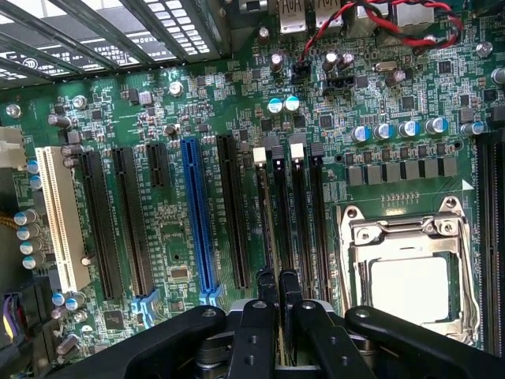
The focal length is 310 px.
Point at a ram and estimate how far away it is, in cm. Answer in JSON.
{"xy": [271, 230], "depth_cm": 17.8}
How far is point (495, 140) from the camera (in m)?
0.165
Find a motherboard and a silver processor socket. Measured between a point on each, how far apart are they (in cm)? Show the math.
Motherboard: pixel (173, 237), depth: about 18.8 cm
Silver processor socket: pixel (410, 275), depth: about 17.5 cm
Difference in the image plane: about 14.0 cm
Depth difference = 18.8 - 17.5 = 1.3 cm
Straight-line distance = sqrt(difference in the image plane^2 + depth difference^2) = sqrt(14.0^2 + 1.3^2) = 14.1 cm
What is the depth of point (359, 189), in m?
0.178
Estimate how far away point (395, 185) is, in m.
0.176
